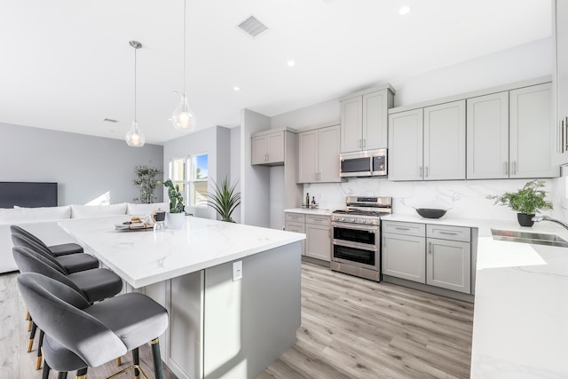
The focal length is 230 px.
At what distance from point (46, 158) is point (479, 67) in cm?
946

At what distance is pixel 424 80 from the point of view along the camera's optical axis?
335 cm

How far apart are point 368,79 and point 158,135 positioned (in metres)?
6.17

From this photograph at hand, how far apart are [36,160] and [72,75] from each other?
454 cm

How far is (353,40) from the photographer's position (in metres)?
2.59

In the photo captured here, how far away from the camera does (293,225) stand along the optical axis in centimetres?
412

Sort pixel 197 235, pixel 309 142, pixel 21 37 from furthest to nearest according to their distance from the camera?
pixel 309 142
pixel 21 37
pixel 197 235

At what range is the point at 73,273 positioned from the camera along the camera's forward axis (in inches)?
71.5

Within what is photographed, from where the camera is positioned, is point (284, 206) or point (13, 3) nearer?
point (13, 3)

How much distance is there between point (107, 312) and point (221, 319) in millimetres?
577

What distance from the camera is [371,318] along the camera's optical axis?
2.33 m

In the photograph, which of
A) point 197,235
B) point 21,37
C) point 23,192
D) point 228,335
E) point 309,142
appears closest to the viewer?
point 228,335

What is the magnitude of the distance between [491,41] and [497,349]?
3481mm

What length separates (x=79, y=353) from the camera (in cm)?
86

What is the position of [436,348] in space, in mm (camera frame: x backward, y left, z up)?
(-1883, -1226, -1280)

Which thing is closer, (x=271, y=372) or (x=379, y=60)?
(x=271, y=372)

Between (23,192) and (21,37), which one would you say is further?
(23,192)

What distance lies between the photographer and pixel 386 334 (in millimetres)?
2068

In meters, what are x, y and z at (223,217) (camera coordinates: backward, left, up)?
(-4.90, 1.27, -0.60)

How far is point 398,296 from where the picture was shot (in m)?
2.79

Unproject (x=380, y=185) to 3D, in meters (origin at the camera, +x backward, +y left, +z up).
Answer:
(-3.72, -1.53, 0.07)

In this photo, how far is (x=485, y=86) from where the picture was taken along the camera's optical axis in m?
2.91

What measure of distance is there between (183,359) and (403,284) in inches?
108
